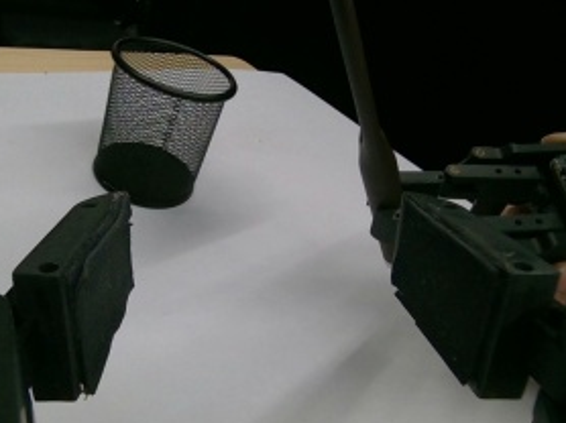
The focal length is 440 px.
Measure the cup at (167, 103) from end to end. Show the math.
True span ~ 12.7 cm
Edge pixels: (151, 205), (178, 43)
Apparent span = sqrt((178 - 151)**2 + (205 - 43)**2) = 164 px
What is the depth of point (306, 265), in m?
0.354
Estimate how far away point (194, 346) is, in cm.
25.8
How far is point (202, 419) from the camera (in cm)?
22.7
